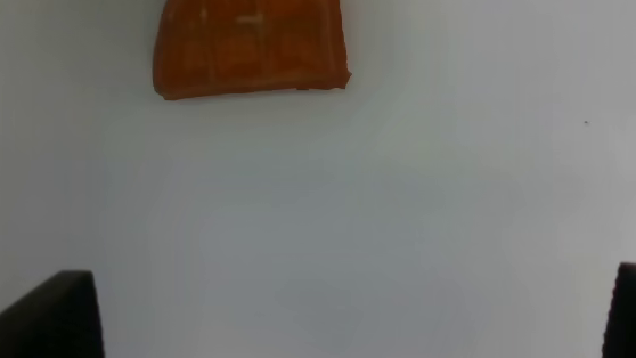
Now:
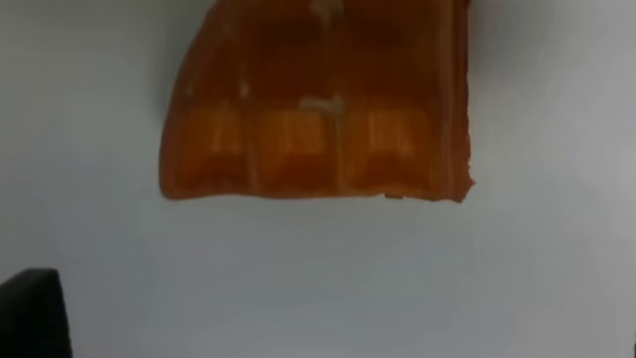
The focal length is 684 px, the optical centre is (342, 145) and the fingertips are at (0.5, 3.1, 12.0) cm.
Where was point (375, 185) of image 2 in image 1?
[286, 69]
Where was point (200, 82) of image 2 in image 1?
[177, 11]
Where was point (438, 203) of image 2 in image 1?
[330, 91]
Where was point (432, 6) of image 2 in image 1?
out of view
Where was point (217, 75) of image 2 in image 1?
[187, 6]
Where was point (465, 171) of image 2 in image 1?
[344, 66]
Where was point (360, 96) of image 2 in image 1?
[273, 12]
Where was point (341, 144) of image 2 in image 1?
[263, 42]
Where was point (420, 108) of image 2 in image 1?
[308, 17]
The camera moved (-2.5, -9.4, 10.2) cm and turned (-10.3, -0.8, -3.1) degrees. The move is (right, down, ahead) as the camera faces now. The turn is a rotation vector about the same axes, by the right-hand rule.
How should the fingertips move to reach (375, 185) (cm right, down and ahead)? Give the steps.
Same point in image 1: (286, 69)
Lens distortion: small
Without the rotation = (286, 69) rotated by (10.3, 0.8, 3.1) degrees = (301, -62)
Parallax in y = -62 - 185 = -247 px
Pixels from centre = -62 - 145 = -207 px
Depth = (focal length · move down - pixels from centre · move ahead) / parallax = (684 · (-9.4) - (-207) · 10.2) / (-247) = (-6429.6 - (-2111.4)) / (-247) = -4318.2 / (-247) = 17.5 cm
Right of the camera = (x - centre x) · depth / focal length = (375 - 342) · 17.5 / 684 = 0.8 cm
Down from the camera = (y - centre y) · depth / focal length = (185 - 145) · 17.5 / 684 = 1.0 cm
Offset = (right, down, depth) - fingertips = (0.8, 1.0, 17.5) - (0.5, 3.1, 12.0) = (0.3, -2.1, 5.5) cm
If I closed now, would that point be between the fingertips? no
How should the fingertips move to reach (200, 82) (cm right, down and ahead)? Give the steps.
Same point in image 1: (177, 11)
Lens distortion: small
Without the rotation = (177, 11) rotated by (10.3, 0.8, 3.1) degrees = (190, -131)
Parallax in y = -131 - 82 = -213 px
Pixels from centre = -131 - 145 = -276 px
Depth = (focal length · move down - pixels from centre · move ahead) / parallax = (684 · (-9.4) - (-276) · 10.2) / (-213) = (-6429.6 - (-2815.2)) / (-213) = -3614.4 / (-213) = 17.0 cm
Right of the camera = (x - centre x) · depth / focal length = (200 - 342) · 17.0 / 684 = -3.5 cm
Down from the camera = (y - centre y) · depth / focal length = (82 - 145) · 17.0 / 684 = -1.6 cm
Offset = (right, down, depth) - fingertips = (-3.5, -1.6, 17.0) - (0.5, 3.1, 12.0) = (-4.0, -4.7, 5.0) cm
If I closed now, would that point be between the fingertips? no
